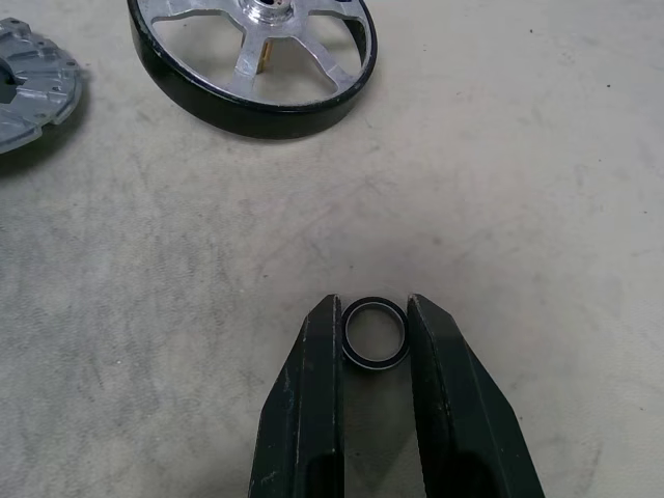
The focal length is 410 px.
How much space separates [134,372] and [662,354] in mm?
138

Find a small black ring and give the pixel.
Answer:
(350, 354)

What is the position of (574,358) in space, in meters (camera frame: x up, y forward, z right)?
(-0.029, 0.109, 0.066)

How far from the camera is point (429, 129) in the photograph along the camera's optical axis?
141mm

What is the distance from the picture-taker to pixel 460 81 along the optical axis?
0.509 ft

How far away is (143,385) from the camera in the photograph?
0.091m

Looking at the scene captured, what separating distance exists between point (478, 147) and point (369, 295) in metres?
0.070

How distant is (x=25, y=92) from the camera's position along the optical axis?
0.359ft

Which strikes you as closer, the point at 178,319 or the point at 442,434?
the point at 442,434

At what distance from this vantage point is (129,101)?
0.418ft

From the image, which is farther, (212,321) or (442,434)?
(212,321)

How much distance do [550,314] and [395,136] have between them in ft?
0.239

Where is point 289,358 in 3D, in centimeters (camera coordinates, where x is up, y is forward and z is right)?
(-2.0, 7.6, -0.7)

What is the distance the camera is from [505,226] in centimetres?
12.6

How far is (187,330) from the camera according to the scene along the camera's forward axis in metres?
0.098

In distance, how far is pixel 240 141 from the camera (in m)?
0.126

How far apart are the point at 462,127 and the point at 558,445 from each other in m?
0.102

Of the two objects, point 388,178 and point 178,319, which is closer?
point 178,319
